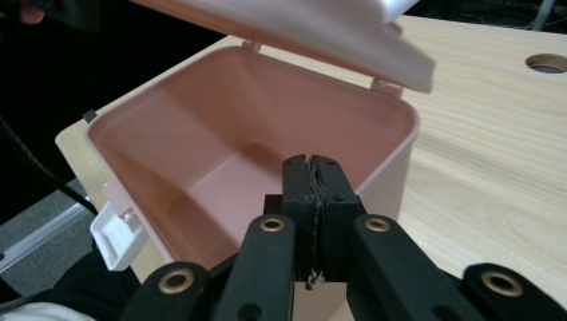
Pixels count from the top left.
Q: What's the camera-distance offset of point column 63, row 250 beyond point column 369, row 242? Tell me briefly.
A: From the camera, point column 63, row 250 is more distant than point column 369, row 242 by 104.6cm.
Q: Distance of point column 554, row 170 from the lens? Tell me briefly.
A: Point column 554, row 170 lies at roughly 26.7cm from the camera.
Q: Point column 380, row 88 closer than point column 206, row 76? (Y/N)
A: Y
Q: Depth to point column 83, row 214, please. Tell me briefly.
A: The range from the camera to point column 83, row 214 is 121.7cm.
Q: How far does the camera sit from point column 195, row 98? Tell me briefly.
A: From where the picture was taken, point column 195, row 98 is about 29.5cm away.
